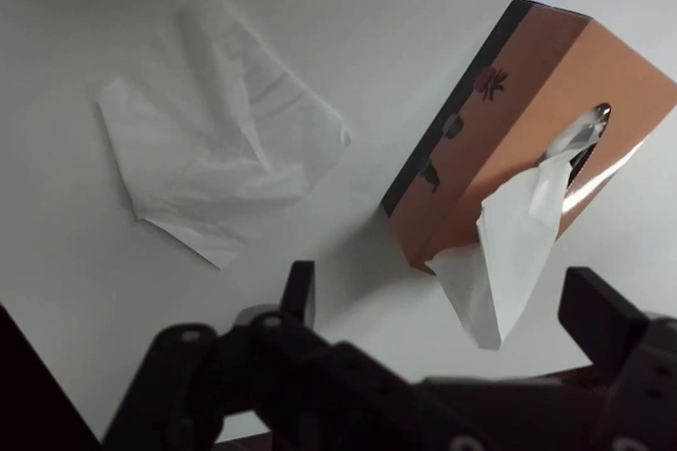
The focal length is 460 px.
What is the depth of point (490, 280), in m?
0.319
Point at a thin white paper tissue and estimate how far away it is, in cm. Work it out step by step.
Location: (213, 163)
Endpoints: (132, 208), (283, 61)
Span in pixels = √((283 - 132)² + (208 - 61)²) = 211 px
Actual span ≈ 21.2 cm
Distance = focal length × actual span / span in pixels = 460 × 21.2 / 211 = 46.2 cm
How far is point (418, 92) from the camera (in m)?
0.453
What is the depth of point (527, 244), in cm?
32.2
